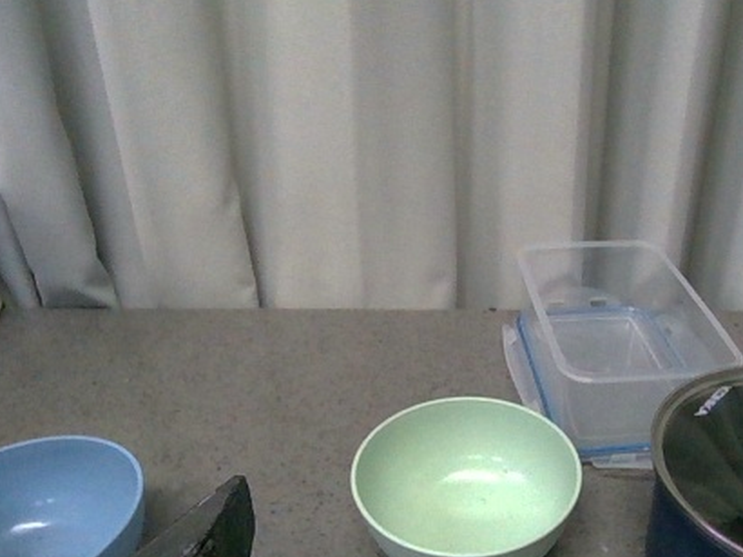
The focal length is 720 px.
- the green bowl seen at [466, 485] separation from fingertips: 39.3 cm.
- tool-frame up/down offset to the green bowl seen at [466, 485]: Down 26.2 cm.
